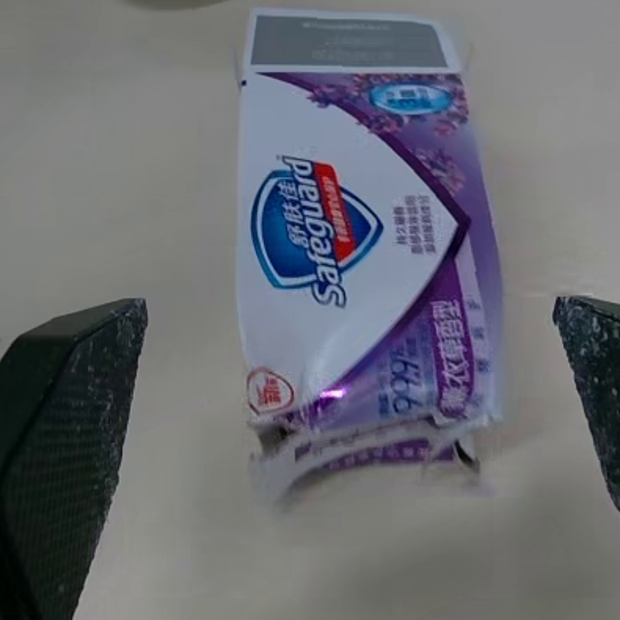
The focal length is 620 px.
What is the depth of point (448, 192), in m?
0.137
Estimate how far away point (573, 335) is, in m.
0.100
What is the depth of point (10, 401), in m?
0.064
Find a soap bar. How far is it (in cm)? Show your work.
Position in the image: (371, 270)
Opposite edges: (239, 244), (492, 227)
Size in the image = √((492 - 239)² + (244 - 227)²) = 254 px
Physical size ≈ 5.4 cm
Distance from the camera = focal length · physical size / size in the image = 620 · 5.4 / 254 = 13.2 cm
